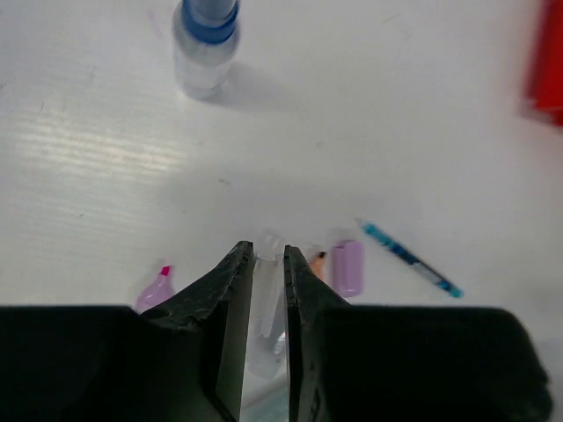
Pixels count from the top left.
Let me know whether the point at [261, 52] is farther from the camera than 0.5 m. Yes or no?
No.
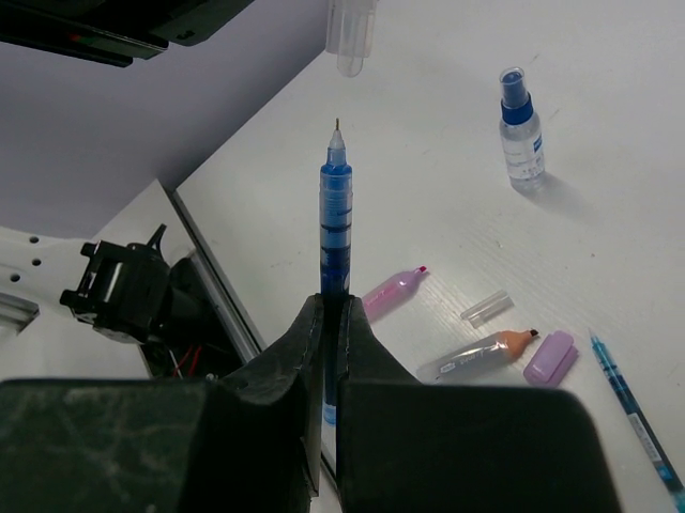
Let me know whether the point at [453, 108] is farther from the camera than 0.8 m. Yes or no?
No.
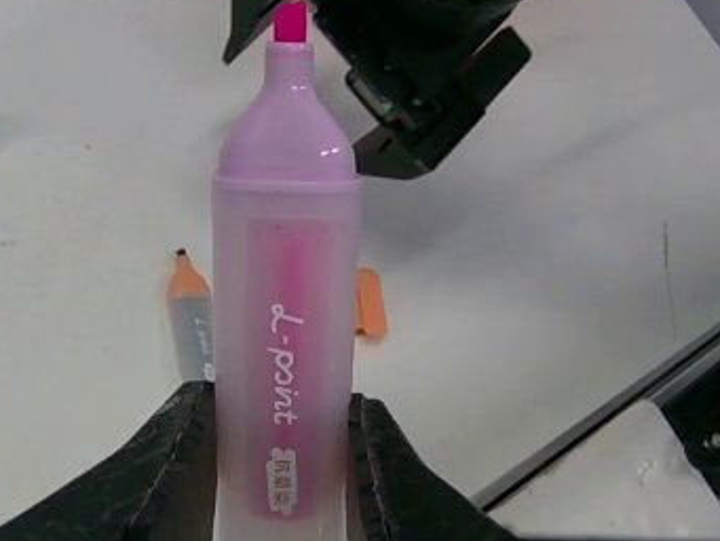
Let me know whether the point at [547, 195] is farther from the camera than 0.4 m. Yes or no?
Yes.
